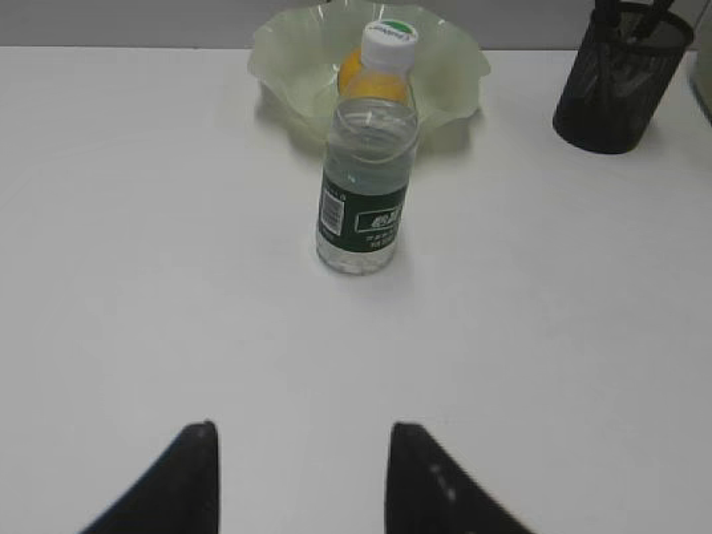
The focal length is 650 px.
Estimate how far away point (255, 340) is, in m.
0.432
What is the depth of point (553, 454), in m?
0.385
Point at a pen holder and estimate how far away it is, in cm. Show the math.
Location: (622, 73)
Endpoints: (575, 61), (662, 94)
Size in the image = √((662 − 575)² + (94 − 61)²) = 93 px
Actual size ≈ 7.5 cm
Distance from the camera = focal length × actual size / size in the image = 650 × 7.5 / 93 = 52.4 cm
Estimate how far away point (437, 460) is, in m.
0.101
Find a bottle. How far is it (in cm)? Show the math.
Location: (371, 149)
Endpoints: (329, 138), (414, 155)
Size in the image = √((414 − 329)² + (155 − 138)²) = 87 px
Actual size ≈ 5.4 cm
Distance from the camera = focal length × actual size / size in the image = 650 × 5.4 / 87 = 40.3 cm
